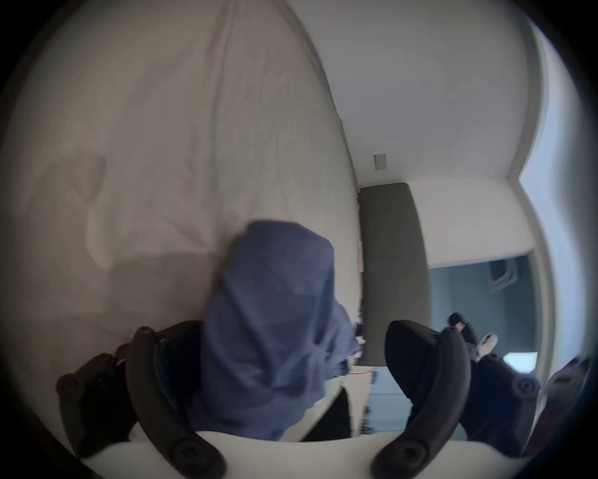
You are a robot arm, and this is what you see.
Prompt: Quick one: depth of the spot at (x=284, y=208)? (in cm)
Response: ~19.2 cm

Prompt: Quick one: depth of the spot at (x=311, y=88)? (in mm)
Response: ~404 mm

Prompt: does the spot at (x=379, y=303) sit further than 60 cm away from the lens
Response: Yep

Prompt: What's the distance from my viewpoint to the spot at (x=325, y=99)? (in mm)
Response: ~598 mm

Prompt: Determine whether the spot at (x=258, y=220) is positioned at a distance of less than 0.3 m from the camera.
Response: Yep

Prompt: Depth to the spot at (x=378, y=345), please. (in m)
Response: ~0.933 m

